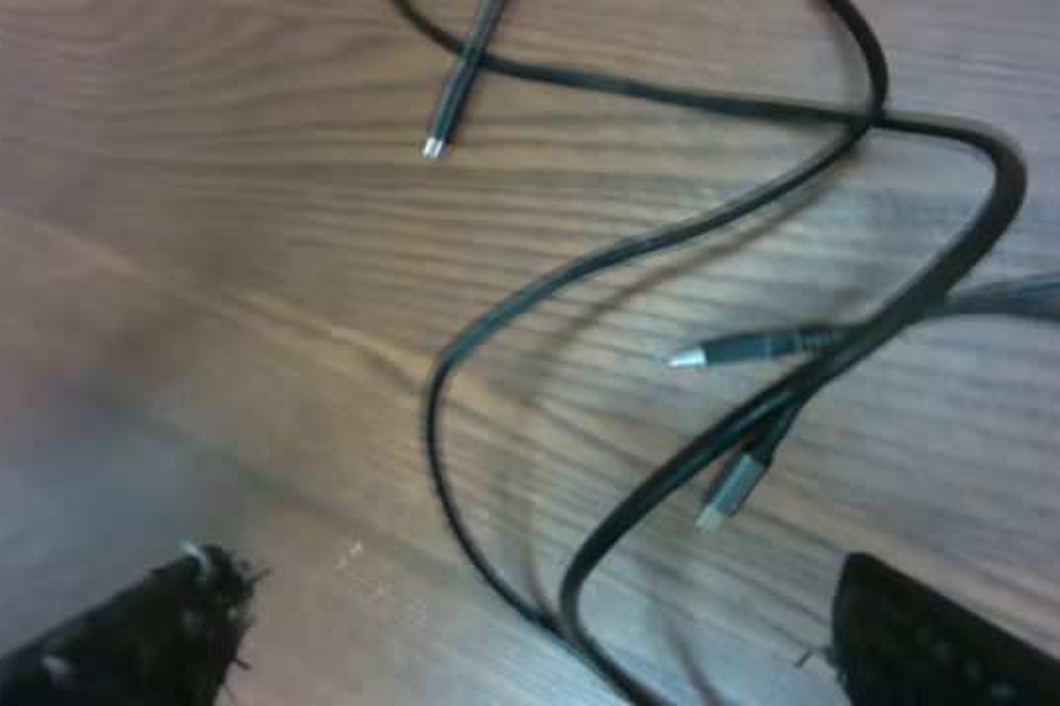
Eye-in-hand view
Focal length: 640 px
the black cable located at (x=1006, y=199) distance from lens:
17.9 cm
